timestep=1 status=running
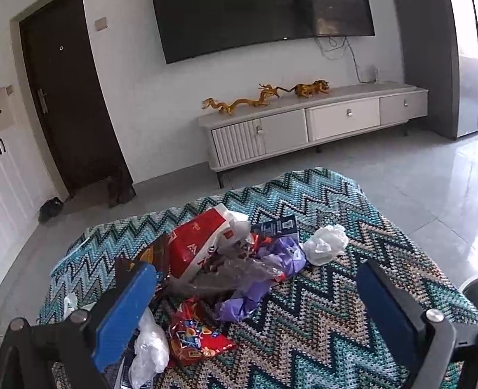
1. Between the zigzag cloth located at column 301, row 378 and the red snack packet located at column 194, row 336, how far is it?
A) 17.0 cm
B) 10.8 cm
B)
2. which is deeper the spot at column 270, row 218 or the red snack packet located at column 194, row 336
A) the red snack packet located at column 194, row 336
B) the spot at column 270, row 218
B)
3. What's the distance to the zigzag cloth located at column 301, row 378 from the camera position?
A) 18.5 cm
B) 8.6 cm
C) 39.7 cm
A)
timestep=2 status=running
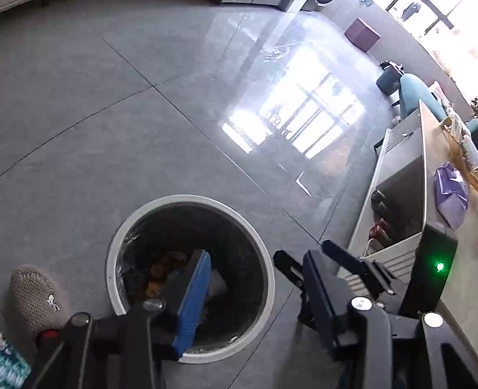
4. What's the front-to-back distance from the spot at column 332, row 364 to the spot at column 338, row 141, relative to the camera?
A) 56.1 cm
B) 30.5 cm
A)
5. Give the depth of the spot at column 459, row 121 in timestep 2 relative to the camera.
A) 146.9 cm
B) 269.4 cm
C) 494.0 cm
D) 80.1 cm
D)
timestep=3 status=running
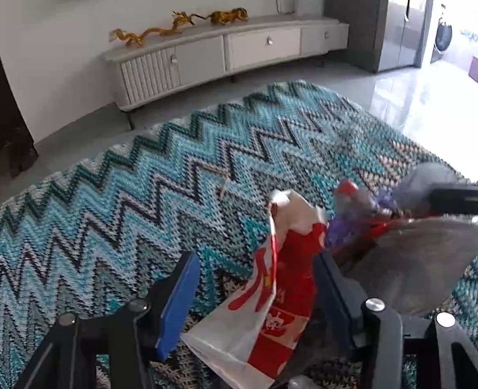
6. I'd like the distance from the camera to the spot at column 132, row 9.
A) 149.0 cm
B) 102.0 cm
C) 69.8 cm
B)
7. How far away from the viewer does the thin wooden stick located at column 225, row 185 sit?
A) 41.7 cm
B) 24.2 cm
B)
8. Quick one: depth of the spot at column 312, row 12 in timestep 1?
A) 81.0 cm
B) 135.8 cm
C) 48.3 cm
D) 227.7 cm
B)
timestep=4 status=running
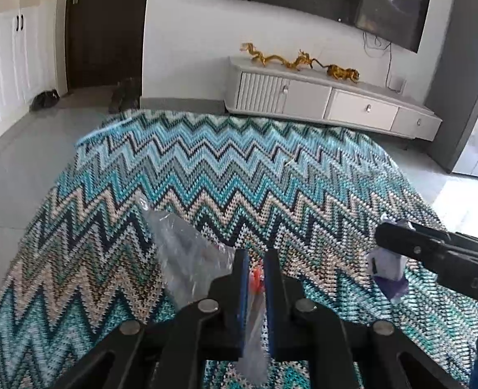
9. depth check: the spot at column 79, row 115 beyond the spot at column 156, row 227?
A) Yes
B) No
A)
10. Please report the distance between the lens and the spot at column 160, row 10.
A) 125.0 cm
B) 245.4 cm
A)
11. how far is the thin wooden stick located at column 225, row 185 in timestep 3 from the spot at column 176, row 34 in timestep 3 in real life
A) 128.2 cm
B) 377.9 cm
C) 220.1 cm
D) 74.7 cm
A)
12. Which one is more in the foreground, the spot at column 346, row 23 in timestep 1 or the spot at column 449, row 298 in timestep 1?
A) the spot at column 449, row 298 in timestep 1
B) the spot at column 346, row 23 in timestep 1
A)
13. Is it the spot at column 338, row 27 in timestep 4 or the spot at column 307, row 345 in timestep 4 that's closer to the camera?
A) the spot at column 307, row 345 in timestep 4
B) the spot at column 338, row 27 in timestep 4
A)
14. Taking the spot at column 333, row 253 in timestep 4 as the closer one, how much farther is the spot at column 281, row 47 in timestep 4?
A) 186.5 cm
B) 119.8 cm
B)
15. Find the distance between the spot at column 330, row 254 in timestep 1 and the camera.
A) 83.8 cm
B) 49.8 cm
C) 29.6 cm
C)
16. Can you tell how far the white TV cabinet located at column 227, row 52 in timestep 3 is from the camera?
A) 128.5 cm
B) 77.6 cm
A)
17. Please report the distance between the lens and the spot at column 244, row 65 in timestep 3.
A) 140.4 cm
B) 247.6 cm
A)
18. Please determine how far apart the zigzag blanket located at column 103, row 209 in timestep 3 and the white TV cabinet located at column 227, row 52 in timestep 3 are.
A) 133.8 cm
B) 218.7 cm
A)
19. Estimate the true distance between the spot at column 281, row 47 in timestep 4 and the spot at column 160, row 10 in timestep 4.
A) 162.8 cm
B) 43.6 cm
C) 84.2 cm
C)
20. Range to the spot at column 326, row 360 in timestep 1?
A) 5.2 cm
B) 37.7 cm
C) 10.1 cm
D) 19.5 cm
D)
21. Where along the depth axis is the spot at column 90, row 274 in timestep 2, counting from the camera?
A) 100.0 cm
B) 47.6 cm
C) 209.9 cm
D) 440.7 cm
B)
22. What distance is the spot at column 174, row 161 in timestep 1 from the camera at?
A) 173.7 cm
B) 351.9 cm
A)
